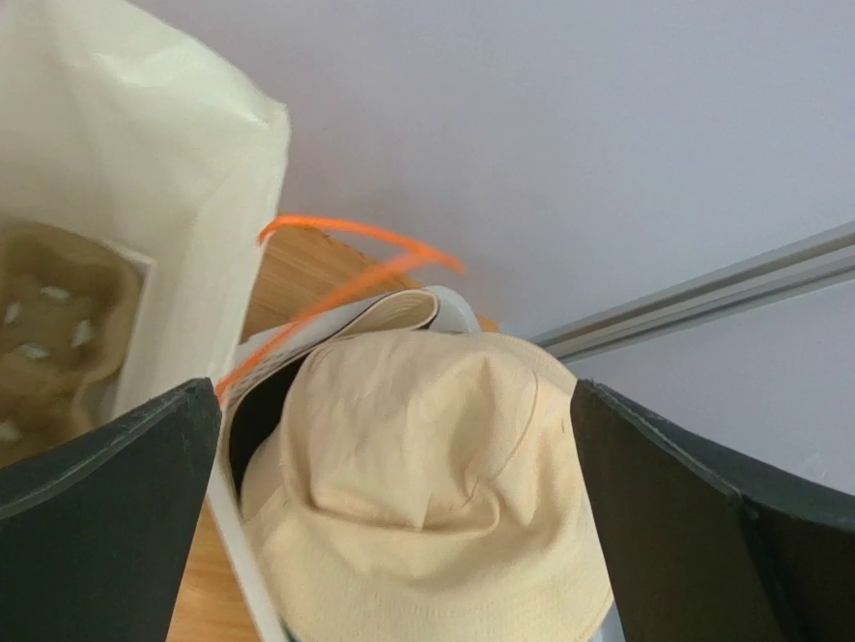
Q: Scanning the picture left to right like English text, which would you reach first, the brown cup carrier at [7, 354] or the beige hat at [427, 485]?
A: the brown cup carrier
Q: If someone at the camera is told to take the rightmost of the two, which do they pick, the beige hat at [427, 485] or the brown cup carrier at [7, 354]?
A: the beige hat
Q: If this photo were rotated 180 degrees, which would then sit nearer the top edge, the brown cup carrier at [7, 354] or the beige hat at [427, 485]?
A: the beige hat
